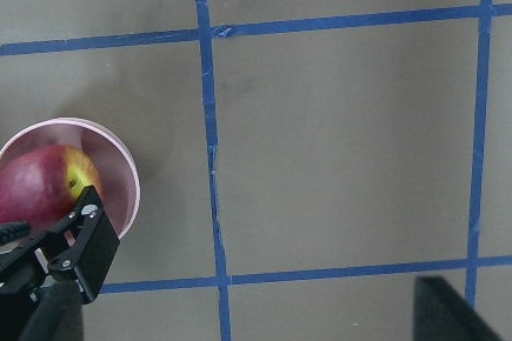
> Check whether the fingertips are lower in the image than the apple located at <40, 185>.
Yes.
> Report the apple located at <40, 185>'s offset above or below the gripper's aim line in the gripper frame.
Shift 3.0 cm down.
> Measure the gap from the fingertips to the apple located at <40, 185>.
Distance is 26.2 cm.
